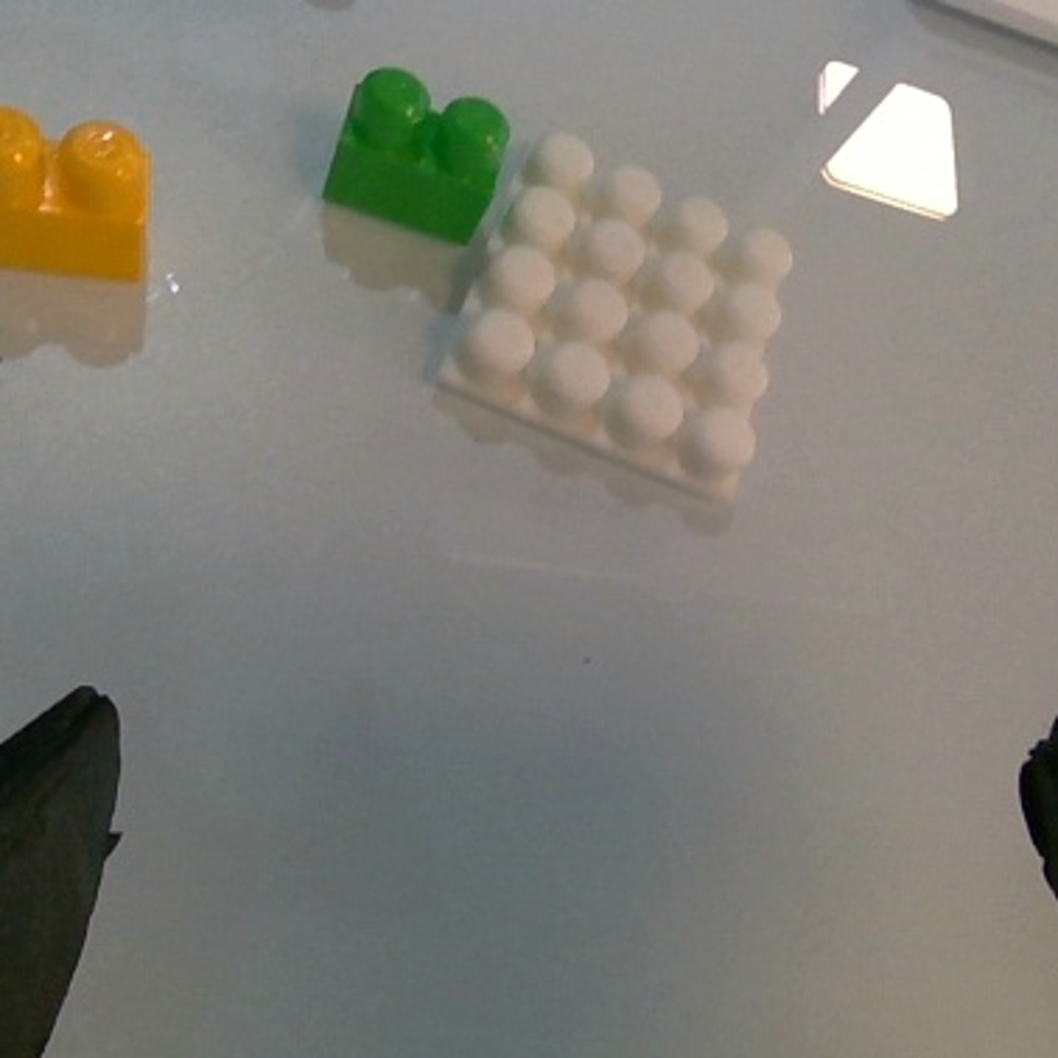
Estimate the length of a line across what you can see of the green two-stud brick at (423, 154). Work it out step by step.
Actual size ≈ 6.0 cm
Edges: (342, 128), (496, 178)
Apparent size = √((496 - 342)² + (178 - 128)²) = 162 px
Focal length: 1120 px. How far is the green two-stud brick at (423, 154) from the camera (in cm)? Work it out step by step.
Distance = focal length · actual size / apparent size = 1120 · 6.0 / 162 = 41.5 cm
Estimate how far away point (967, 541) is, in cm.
47.7
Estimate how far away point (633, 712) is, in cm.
40.1
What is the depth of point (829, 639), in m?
0.44
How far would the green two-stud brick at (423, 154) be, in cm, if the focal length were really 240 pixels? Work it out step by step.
Distance = focal length · actual size / apparent size = 240 · 6.0 / 162 = 8.9 cm
